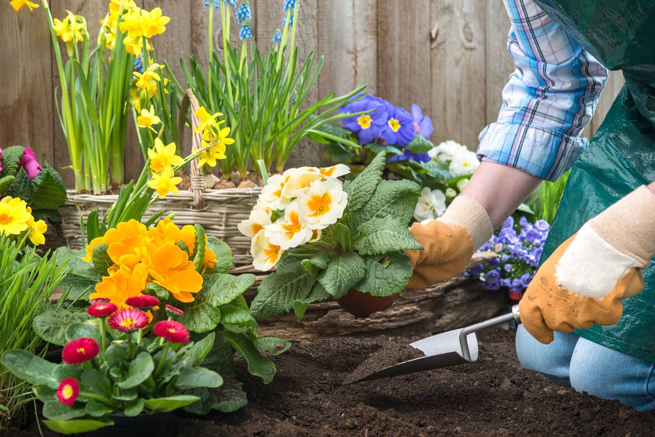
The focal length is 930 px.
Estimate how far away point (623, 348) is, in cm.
120.8
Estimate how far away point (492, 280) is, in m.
1.695
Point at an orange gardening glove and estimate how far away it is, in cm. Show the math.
Position in the image: (448, 242)
Endpoints: (408, 288), (481, 205)
Size in pixels = sqrt((481 - 408)^2 + (288 - 205)^2) = 111 px
True size: about 14.8 cm
Depth = focal length * true size / size in pixels = 930 * 14.8 / 111 = 124.0 cm
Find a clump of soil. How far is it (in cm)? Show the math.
Position in the image: (383, 360)
Endpoints: (343, 380), (415, 347)
Size in pixels = sqrt((415 - 343)^2 + (380 - 347)^2) = 79 px
True size: about 10.0 cm
Depth = focal length * true size / size in pixels = 930 * 10.0 / 79 = 117.7 cm
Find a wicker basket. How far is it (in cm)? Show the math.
Position in the image: (181, 203)
Endpoints: (65, 203), (252, 205)
Size in pixels = sqrt((252 - 65)^2 + (205 - 203)^2) = 187 px
True size: about 27.6 cm
Depth = focal length * true size / size in pixels = 930 * 27.6 / 187 = 137.3 cm
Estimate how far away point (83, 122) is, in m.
1.410
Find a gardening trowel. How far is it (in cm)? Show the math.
Position in the image: (445, 349)
Endpoints: (349, 382), (519, 316)
Size in pixels = sqrt((519 - 349)^2 + (382 - 316)^2) = 182 px
True size: about 22.3 cm
Depth = focal length * true size / size in pixels = 930 * 22.3 / 182 = 114.0 cm
